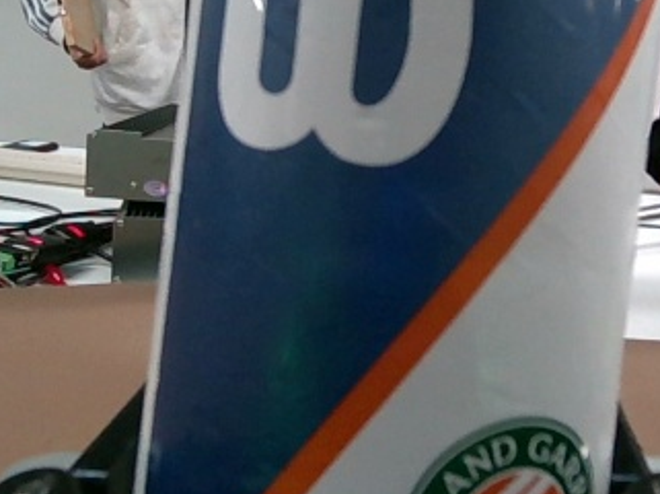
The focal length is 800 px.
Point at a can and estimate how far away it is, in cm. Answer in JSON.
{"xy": [406, 206], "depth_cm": 9.5}
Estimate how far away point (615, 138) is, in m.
0.104
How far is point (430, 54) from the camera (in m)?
0.094
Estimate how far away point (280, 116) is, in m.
0.097
